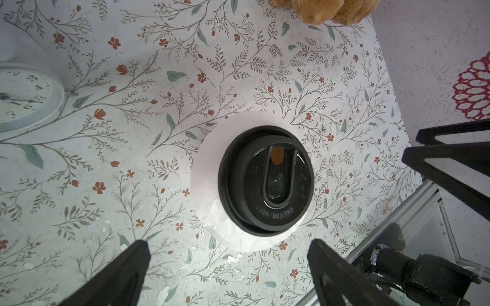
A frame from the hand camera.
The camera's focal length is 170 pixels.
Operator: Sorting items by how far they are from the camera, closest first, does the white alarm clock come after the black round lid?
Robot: yes
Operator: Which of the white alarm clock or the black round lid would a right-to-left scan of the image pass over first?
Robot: the black round lid
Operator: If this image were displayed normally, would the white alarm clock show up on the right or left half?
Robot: left
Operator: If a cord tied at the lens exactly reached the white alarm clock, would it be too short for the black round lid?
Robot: no
